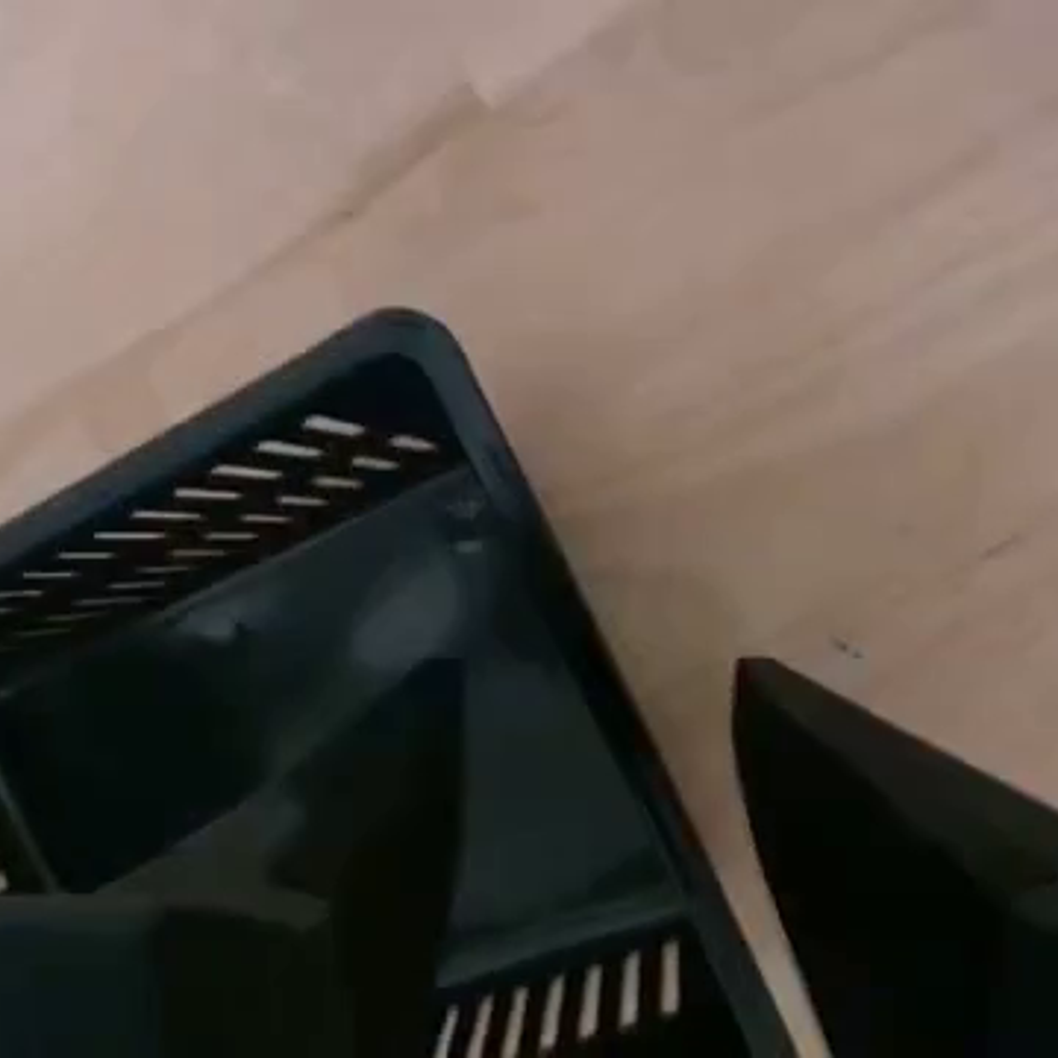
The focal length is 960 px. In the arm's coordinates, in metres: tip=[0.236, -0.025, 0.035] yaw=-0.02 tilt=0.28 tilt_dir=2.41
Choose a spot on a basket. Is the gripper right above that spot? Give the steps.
Basket: at (142, 733)
Spot straight below the gripper: (629, 600)
Gap right in the picture ≈ -0.093 m
Gap up in the picture ≈ -0.031 m
Picture right, in the arm's axes = (cos(yaw), sin(yaw)) = (cos(-0.02), sin(-0.02)) = (1.000, -0.020)
Picture up, in the arm's axes = (-sin(yaw), cos(yaw)) = (0.020, 1.000)
Move = gap right × picture right + gap up × picture up = -0.093 × (1.000, -0.020) + (-0.031) × (0.020, 1.000) = (-0.094, -0.029) m
New position = tip + move = (0.236, -0.025) + (-0.094, -0.029) = (0.142, -0.054) m
Distance to move = √((-0.094)² + (-0.029)²) = 0.098 m
Lined up (within 0.02 m)? 0.098 ≥ 0.02, so no
